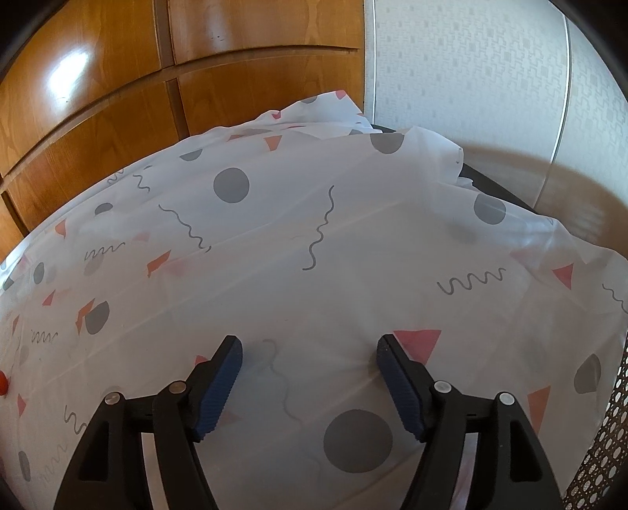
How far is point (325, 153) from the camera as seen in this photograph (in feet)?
0.580

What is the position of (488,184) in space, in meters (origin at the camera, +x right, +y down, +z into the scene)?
(0.256, -0.127, 0.255)

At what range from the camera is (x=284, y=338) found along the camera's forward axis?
0.406 ft

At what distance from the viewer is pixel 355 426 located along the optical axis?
0.091m

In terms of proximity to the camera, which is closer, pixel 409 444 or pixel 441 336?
pixel 409 444

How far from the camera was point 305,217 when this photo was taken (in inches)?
7.37

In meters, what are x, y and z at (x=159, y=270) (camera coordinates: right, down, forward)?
(-0.116, -0.003, 0.163)

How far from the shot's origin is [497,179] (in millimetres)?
285

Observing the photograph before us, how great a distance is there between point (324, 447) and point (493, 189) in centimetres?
35.2

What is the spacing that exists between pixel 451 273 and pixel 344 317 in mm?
85

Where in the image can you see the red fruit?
(2, 383)

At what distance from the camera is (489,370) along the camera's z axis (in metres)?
0.099

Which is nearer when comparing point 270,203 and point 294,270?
point 294,270

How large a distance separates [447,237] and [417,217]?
31mm

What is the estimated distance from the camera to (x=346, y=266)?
0.506 feet

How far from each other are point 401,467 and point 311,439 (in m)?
0.044

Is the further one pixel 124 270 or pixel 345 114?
pixel 345 114

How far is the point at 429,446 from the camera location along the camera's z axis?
4.7 centimetres
